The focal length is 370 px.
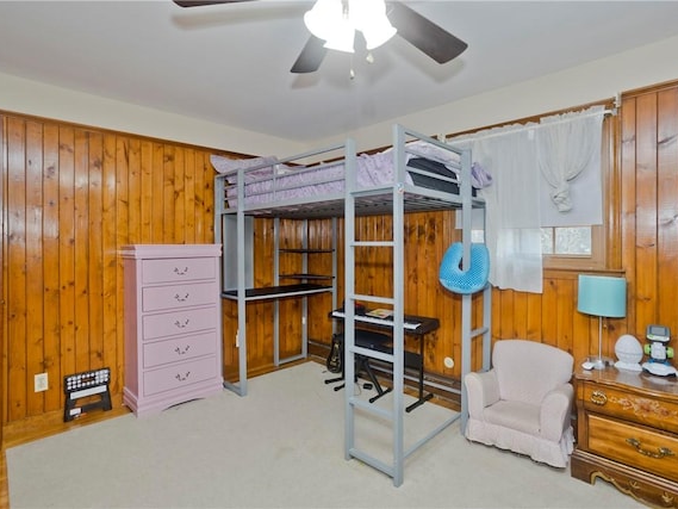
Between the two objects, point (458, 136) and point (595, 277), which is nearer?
point (595, 277)

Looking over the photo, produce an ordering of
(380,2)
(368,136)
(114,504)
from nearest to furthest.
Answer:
(380,2) → (114,504) → (368,136)

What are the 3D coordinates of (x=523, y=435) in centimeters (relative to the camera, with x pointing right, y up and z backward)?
(113, -111, -231)

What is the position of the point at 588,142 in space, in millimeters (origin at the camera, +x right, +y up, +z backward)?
(1627, 732, -2483)

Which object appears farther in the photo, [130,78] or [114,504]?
[130,78]

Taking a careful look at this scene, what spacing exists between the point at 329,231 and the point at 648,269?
2.83 metres

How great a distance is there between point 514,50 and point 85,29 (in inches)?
98.4

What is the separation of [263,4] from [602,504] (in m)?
3.05

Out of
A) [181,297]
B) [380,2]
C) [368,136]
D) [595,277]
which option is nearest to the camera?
[380,2]

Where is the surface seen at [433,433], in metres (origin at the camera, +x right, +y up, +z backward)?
(0.63, -1.20, -2.53)

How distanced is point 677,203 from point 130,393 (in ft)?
13.2

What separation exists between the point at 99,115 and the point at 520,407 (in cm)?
381

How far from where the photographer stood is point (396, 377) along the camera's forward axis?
7.03ft

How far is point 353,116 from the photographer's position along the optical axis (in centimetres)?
352

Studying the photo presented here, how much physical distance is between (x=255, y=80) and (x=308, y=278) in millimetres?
2063

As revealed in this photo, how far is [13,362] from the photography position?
2.64 metres

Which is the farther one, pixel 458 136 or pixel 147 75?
pixel 458 136

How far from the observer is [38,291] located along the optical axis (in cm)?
273

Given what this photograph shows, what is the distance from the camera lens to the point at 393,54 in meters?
2.35

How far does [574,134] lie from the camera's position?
2523 mm

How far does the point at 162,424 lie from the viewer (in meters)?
2.76

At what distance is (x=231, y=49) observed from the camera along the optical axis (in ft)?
7.43

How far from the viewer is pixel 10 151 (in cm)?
258
